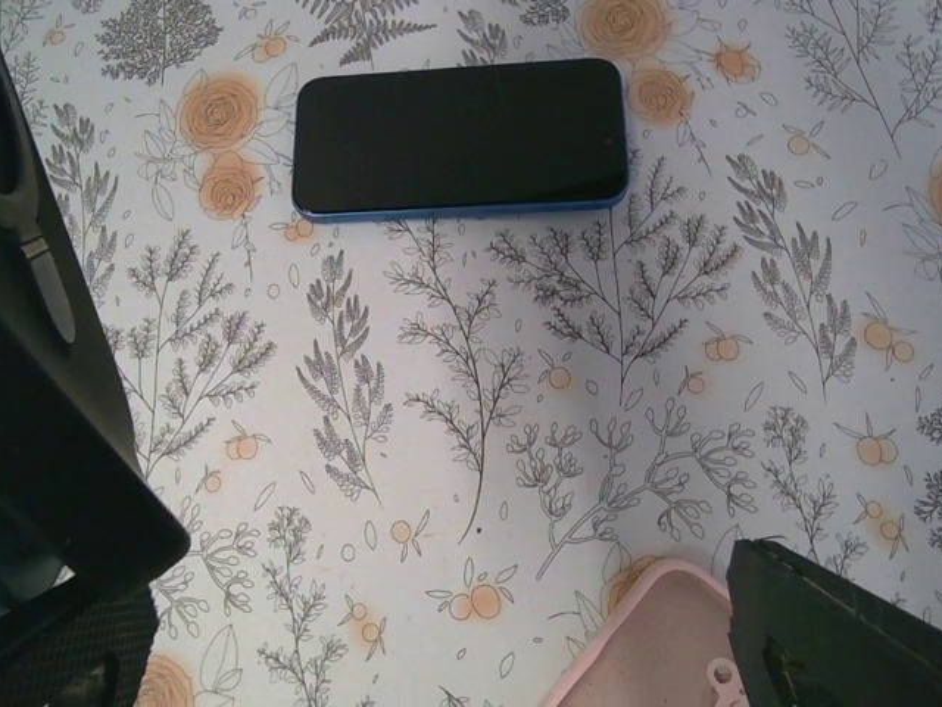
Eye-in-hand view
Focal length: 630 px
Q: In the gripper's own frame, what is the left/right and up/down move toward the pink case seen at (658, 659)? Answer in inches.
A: Right: 3.1 in; down: 5.1 in
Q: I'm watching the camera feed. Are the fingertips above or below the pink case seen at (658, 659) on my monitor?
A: Above
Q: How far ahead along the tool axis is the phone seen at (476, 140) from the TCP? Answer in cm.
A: About 22.1 cm
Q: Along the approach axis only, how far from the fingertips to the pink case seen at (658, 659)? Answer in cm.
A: About 9.3 cm
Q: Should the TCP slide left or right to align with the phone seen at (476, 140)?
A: Right
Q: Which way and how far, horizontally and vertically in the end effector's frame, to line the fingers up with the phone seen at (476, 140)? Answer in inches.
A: Right: 0.4 in; up: 1.5 in
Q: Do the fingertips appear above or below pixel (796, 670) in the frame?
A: Above
